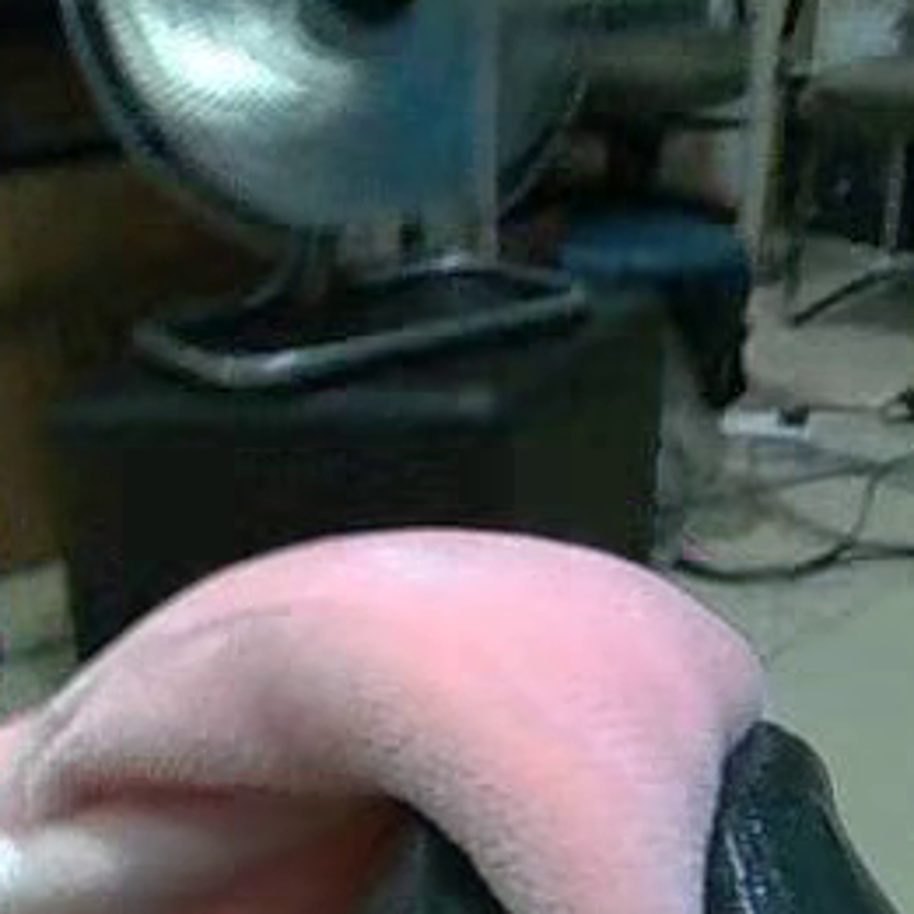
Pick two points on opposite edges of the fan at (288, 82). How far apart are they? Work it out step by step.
Physical span ~ 40.4 cm
Opposite edges: (92, 82), (579, 82)
Apparent span = 579 - 92 = 487 px
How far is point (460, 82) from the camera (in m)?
1.153
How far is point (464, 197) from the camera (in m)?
1.185
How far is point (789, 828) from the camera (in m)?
0.073
